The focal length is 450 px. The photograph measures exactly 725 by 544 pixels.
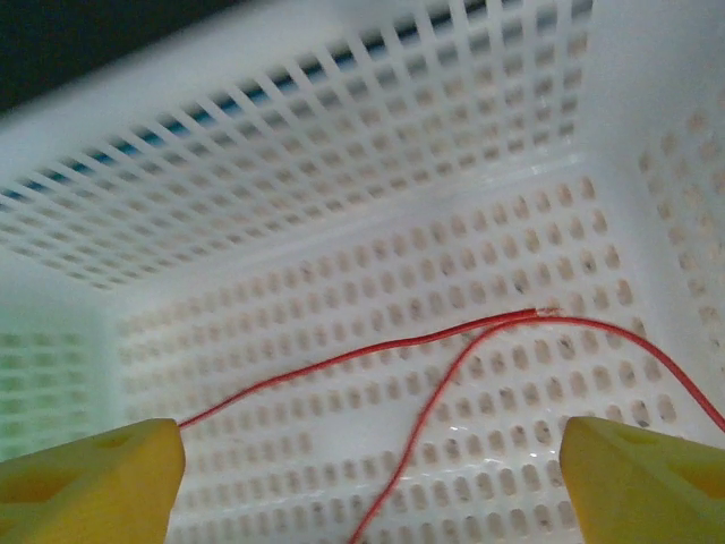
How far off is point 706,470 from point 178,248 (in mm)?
216

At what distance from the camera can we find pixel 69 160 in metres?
0.158

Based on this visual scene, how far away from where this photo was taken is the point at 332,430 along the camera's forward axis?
20.3cm

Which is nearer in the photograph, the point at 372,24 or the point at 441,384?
the point at 372,24

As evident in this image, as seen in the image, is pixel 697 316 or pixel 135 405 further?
pixel 135 405

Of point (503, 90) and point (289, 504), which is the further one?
point (289, 504)

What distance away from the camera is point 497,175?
7.67 inches

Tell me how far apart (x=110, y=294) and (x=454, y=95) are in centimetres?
20.0

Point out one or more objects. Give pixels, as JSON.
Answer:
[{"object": "red cable", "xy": [445, 333]}]

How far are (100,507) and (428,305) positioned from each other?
0.151m

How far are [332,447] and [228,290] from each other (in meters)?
0.093

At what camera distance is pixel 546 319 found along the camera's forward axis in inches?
7.27

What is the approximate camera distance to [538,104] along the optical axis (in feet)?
0.553

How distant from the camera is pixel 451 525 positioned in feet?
0.606

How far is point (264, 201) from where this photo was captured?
200 mm

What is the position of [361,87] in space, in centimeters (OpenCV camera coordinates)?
(-0.1, -6.4, 15.0)

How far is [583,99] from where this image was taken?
166mm

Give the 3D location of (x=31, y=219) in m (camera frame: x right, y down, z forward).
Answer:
(-0.140, -0.024, 0.185)
